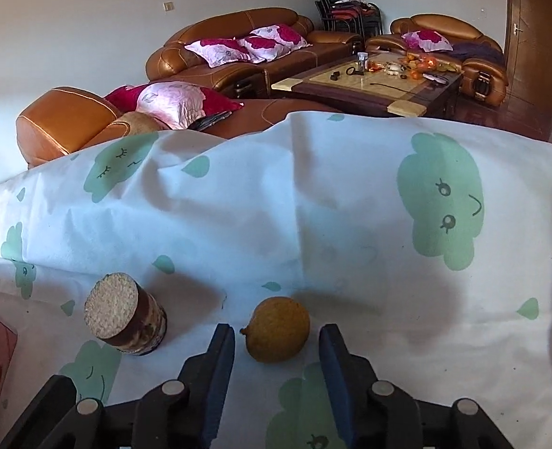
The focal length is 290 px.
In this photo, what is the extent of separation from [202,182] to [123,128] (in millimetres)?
979

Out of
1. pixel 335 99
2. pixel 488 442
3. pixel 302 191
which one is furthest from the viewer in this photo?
pixel 335 99

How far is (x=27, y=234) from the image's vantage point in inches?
6.14

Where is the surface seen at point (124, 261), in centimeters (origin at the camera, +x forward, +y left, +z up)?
(14.2, 8.2, -1.8)

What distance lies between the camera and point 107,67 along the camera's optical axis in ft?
6.068

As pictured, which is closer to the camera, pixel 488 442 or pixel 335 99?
pixel 488 442

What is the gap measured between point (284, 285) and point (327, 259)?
2.2cm

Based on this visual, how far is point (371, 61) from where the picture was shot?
154.4 centimetres

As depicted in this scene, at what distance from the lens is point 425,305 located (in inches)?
4.68

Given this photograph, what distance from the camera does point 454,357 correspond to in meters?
0.104

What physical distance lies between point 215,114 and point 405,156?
126.9 cm

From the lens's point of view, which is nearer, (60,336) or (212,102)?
(60,336)

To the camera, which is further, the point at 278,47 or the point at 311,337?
the point at 278,47

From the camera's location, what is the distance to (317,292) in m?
0.123

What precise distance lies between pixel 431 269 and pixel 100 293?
0.156 metres

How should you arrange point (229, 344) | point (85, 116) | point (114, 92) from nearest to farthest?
1. point (229, 344)
2. point (85, 116)
3. point (114, 92)

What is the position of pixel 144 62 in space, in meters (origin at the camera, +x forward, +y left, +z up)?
(2.089, 1.127, 1.450)

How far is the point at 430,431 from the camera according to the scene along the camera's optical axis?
0.055 m

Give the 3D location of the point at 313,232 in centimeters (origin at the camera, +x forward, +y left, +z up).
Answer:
(12.0, -1.5, -0.3)

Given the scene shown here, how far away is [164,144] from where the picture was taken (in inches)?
6.29

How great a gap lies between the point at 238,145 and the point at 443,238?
0.343ft

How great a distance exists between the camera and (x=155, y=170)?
140 millimetres

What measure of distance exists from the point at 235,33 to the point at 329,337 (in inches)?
112.30
